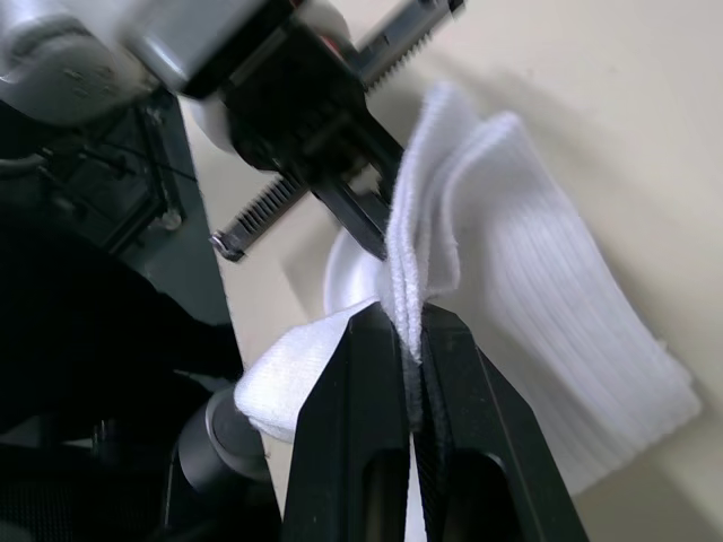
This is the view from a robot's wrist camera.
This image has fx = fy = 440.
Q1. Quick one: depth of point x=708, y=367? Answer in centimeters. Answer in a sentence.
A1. The camera is separated from point x=708, y=367 by 10.8 centimeters.

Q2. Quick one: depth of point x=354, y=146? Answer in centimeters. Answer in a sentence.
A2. The camera is separated from point x=354, y=146 by 14.7 centimeters.

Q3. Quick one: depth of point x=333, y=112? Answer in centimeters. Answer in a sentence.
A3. The camera is separated from point x=333, y=112 by 14.0 centimeters.

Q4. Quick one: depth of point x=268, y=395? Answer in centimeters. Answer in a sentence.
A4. The camera is separated from point x=268, y=395 by 11.0 centimeters.

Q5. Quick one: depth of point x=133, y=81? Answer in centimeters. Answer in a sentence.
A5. The camera is separated from point x=133, y=81 by 20.1 centimeters.

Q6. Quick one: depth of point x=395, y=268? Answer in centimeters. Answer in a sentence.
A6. The camera is separated from point x=395, y=268 by 8.7 centimeters.

